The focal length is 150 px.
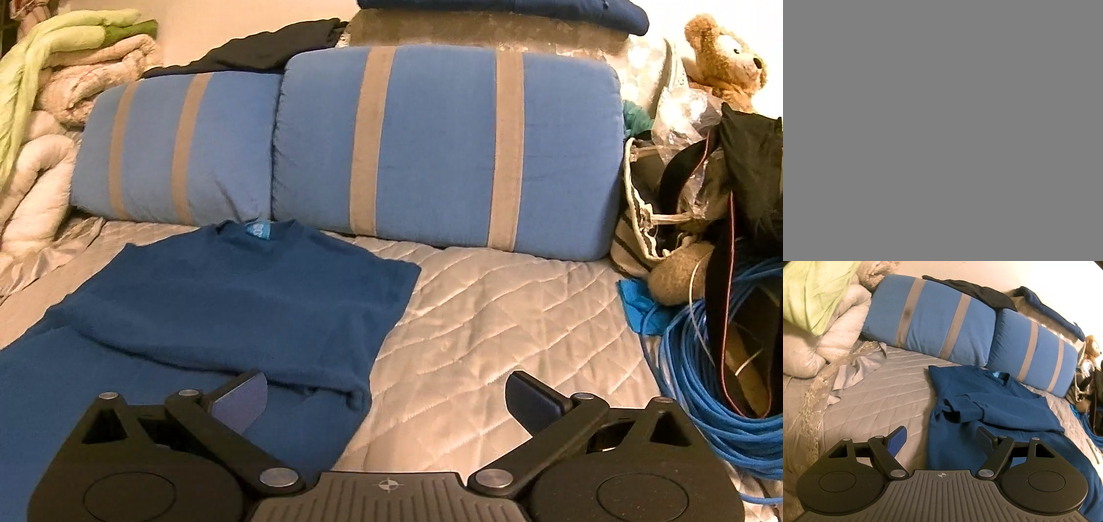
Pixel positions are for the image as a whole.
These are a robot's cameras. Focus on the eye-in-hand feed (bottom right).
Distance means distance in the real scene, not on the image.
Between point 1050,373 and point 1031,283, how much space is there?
1.959ft

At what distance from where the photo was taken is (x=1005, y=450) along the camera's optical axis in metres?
0.075

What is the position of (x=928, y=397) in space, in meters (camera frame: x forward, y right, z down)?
(0.376, -0.033, 0.005)

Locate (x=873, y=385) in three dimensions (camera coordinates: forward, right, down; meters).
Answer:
(0.353, -0.174, -0.025)

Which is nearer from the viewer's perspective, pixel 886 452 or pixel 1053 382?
pixel 886 452

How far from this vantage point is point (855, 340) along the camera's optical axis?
42.0 centimetres

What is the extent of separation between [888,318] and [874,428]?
413mm

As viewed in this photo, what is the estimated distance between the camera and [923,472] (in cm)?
6.0

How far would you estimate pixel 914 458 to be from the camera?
0.770 ft

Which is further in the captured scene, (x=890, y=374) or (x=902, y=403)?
(x=890, y=374)

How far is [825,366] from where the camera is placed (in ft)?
1.056

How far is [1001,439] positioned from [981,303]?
24.20 inches

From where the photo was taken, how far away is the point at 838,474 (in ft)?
0.168

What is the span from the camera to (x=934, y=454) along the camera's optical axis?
0.233m

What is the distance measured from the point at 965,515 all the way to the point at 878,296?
63.0cm

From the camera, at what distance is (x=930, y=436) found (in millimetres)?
259

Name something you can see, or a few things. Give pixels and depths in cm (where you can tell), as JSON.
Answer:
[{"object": "lime sheet", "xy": [813, 291]}, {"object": "lace-edged grey cloth", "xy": [857, 369]}, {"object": "black garment", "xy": [975, 293], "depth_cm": 50.9}]

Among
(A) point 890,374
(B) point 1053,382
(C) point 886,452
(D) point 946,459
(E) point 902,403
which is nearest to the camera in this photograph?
(C) point 886,452
